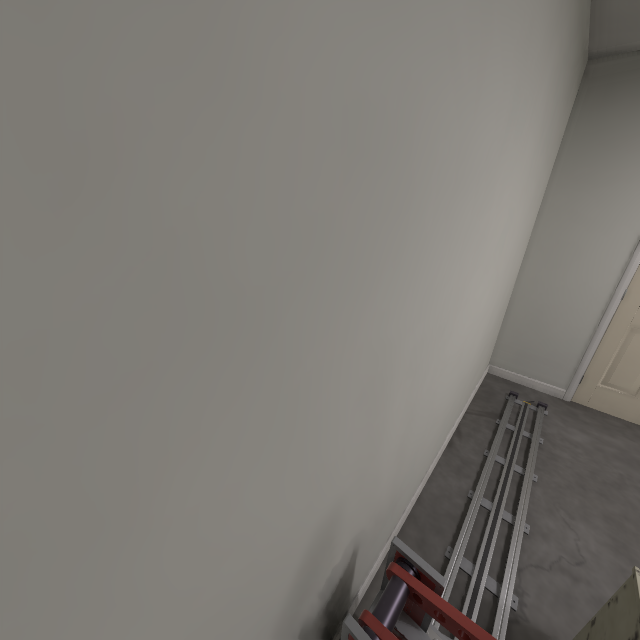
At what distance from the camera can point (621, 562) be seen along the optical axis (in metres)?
1.421

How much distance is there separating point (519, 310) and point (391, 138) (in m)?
2.839

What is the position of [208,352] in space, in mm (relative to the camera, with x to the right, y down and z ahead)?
(-117, 34, 290)

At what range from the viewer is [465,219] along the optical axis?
83.8 cm

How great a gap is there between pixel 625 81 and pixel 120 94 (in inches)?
122.21

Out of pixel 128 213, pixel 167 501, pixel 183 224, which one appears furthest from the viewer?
pixel 167 501

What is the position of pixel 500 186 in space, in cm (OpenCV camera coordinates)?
(69.1, -51.1, 105.4)

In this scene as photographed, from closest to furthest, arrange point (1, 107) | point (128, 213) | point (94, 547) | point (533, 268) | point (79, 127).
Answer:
1. point (1, 107)
2. point (79, 127)
3. point (128, 213)
4. point (94, 547)
5. point (533, 268)

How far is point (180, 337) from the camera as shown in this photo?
262mm

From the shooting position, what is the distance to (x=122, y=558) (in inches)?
11.14

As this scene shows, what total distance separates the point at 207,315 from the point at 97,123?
160mm

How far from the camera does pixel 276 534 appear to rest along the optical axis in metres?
0.513

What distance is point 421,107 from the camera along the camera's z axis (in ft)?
1.531

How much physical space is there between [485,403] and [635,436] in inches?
42.20

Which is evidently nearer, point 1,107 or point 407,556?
point 1,107

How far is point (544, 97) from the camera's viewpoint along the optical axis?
1.193 m

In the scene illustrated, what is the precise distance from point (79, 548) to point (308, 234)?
0.387 m

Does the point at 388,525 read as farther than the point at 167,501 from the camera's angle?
Yes

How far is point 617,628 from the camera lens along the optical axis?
2.895 feet

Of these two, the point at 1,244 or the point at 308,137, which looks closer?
the point at 1,244

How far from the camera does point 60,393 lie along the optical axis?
0.204 m

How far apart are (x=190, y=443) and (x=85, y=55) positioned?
0.328m

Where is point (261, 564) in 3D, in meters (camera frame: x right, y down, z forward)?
(-0.107, 0.447, 0.503)
